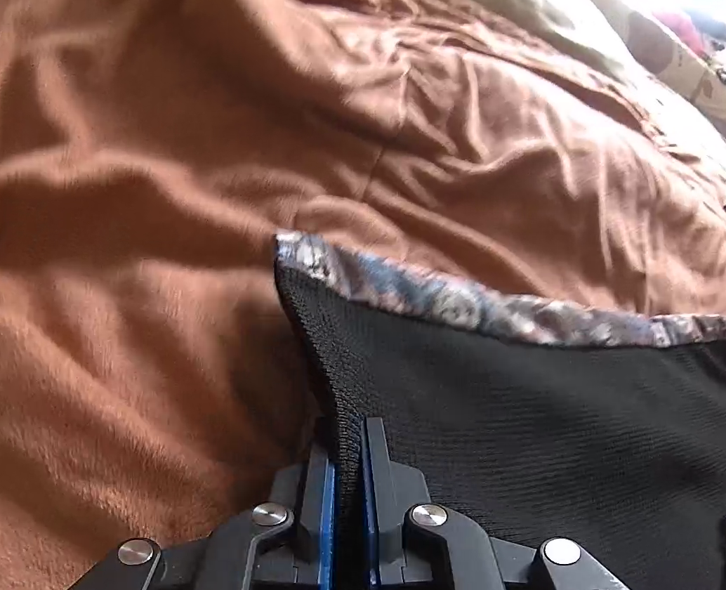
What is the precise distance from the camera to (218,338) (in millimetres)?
138

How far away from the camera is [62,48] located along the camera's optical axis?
0.127 metres

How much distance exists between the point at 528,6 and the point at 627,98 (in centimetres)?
18.3

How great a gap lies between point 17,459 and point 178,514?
2.07 inches

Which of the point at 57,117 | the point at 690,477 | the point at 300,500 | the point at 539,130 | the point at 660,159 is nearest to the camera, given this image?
the point at 300,500

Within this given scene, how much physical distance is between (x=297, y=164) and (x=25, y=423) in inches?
6.33

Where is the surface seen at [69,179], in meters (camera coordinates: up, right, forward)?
(0.043, -0.105, 0.127)

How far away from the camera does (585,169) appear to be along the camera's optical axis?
274 millimetres

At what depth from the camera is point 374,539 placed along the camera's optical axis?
0.244 feet

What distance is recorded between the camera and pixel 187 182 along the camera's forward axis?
163 mm

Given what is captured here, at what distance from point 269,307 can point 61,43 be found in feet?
0.485

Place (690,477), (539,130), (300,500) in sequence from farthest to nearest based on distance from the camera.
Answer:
(539,130), (690,477), (300,500)

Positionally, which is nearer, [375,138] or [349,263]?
[349,263]

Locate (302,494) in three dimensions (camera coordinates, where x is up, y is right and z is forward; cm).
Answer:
(-4.3, -1.3, 8.6)

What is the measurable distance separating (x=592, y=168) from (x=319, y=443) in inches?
11.04

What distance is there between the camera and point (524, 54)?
1.345 ft

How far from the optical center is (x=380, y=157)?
0.227 metres

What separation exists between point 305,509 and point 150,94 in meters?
0.174

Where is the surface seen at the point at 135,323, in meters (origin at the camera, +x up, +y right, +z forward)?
(-0.009, -0.074, 0.128)

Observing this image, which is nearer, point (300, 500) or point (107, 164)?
point (300, 500)

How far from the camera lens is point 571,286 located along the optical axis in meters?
0.238

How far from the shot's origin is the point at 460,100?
10.43 inches

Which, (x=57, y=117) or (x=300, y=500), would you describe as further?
(x=57, y=117)
